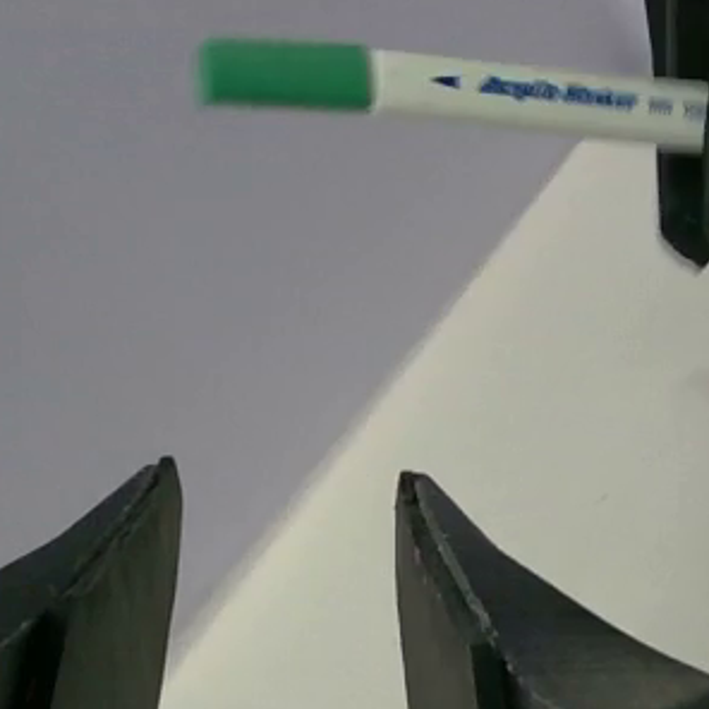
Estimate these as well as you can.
The green cap is approximately 1.1 centimetres in width.
The range from the camera to the green cap is 16.2 centimetres.
Judging from the image, the green cap is about 3.0 centimetres long.
